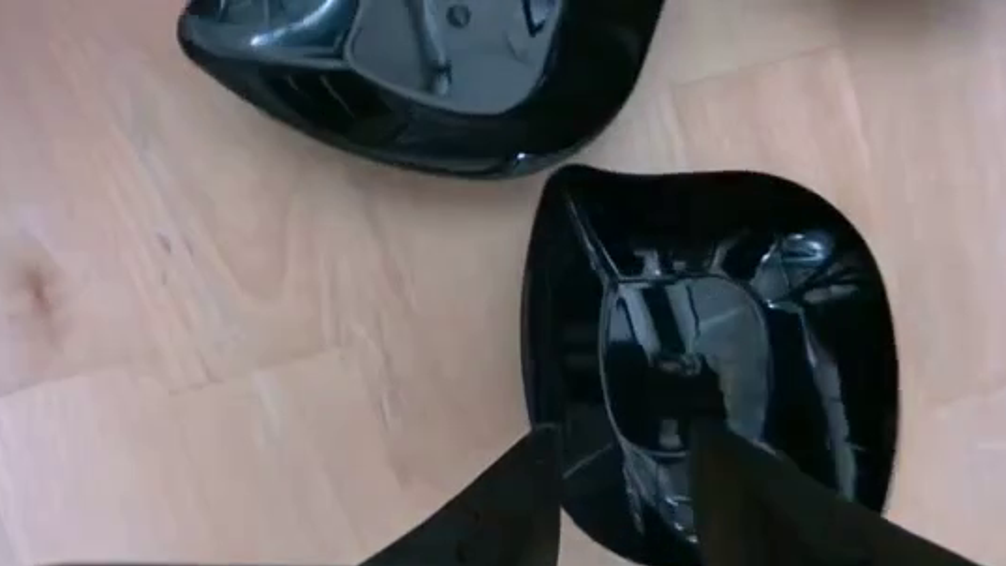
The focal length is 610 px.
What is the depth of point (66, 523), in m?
0.15
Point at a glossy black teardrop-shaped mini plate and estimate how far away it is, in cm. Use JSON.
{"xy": [705, 312], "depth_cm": 12.8}
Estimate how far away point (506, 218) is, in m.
0.15
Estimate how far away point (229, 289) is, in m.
0.15
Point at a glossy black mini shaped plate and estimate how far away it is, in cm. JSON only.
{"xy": [459, 87], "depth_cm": 12.8}
